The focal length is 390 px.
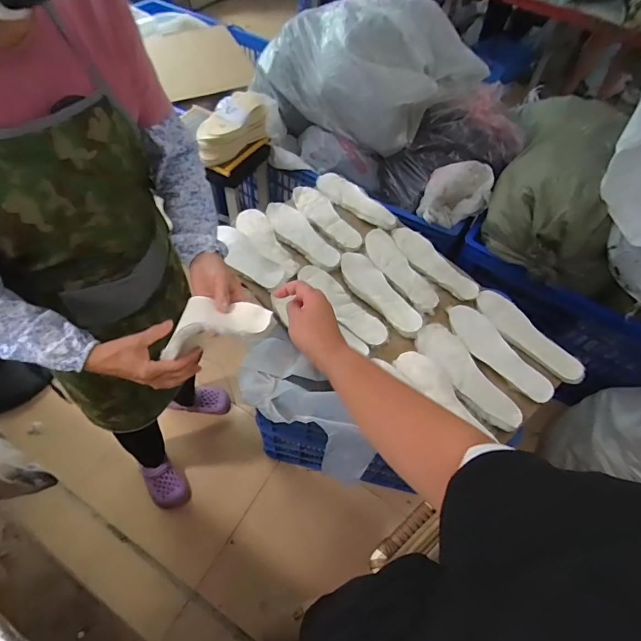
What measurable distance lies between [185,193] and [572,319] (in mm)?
1134

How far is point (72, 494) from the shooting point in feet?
4.124

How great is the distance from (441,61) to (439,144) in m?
0.232

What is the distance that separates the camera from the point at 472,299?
964 millimetres

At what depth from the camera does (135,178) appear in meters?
0.587

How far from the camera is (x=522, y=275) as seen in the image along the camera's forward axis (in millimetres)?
1159

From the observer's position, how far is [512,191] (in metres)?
1.085

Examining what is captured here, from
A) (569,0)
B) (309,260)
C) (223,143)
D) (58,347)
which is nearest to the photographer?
(58,347)

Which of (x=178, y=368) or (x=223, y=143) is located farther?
(x=223, y=143)

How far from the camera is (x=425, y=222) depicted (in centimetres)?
122.1

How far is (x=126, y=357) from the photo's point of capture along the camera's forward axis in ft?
1.818

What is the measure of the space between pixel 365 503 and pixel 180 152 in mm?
1098

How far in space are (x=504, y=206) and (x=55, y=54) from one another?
1.057m

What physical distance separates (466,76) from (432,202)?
0.388 meters

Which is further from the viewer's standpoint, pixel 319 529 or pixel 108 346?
pixel 319 529

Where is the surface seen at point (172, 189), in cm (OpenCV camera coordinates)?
(-24.0, -21.3, 63.0)

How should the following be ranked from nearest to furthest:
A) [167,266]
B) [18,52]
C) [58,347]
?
[18,52]
[58,347]
[167,266]

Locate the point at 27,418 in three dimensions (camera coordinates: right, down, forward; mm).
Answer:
(-1033, 345, 1367)

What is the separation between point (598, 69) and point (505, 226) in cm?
174.1

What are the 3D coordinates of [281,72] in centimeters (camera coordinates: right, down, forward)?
(-13.0, -82.6, 129.3)

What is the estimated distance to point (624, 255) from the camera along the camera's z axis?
3.111 feet

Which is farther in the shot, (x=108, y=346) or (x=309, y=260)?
(x=309, y=260)

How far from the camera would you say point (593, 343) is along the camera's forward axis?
1.249 meters
